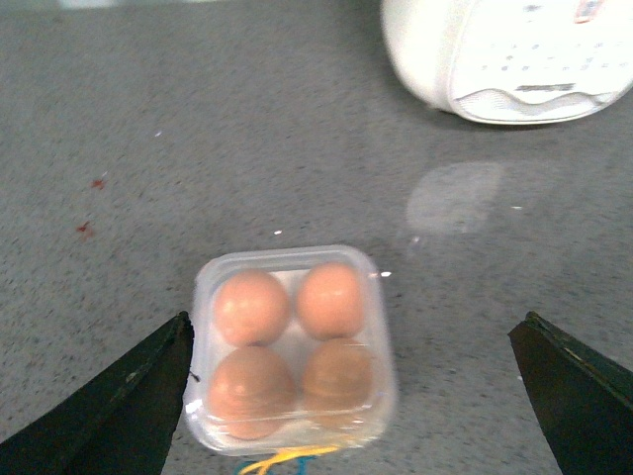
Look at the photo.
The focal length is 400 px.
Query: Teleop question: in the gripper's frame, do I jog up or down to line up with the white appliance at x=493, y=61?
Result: The gripper should go up.
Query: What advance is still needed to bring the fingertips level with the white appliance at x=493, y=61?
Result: That'd be 23.8 centimetres.
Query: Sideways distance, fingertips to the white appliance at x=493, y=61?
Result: 12.1 centimetres to the right, approximately.
